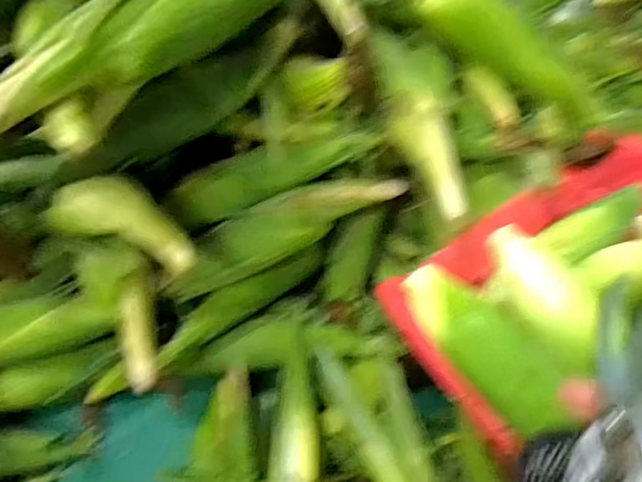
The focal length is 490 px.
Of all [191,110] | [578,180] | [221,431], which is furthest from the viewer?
[578,180]

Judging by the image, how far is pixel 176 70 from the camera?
45.0 centimetres

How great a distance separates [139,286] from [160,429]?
0.688 ft

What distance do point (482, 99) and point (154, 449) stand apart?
1.907ft

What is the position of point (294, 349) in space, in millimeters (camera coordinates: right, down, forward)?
(-28, 121, 559)

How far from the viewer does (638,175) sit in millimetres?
609

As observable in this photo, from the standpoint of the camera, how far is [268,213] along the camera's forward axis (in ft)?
1.816

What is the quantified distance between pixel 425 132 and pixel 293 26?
0.599 feet

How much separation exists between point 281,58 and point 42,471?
53.0 cm

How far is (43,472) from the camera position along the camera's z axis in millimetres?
587

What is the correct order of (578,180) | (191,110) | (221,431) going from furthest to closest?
(578,180)
(221,431)
(191,110)

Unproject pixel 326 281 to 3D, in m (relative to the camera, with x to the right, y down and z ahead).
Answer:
(0.008, 0.051, 0.625)

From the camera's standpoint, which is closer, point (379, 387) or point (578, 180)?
point (379, 387)

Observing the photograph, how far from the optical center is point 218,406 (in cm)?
56.1

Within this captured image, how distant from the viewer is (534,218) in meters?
0.566

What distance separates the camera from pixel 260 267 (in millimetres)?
571

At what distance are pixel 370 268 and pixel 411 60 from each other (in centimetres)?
25.7

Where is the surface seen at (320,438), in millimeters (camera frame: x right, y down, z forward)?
(1, 204, 519)

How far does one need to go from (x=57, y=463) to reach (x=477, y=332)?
507 millimetres

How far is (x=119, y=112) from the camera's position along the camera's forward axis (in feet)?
1.417

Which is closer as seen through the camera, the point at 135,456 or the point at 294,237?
the point at 294,237

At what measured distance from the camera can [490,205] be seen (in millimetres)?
604

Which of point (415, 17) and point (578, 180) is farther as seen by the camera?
point (578, 180)
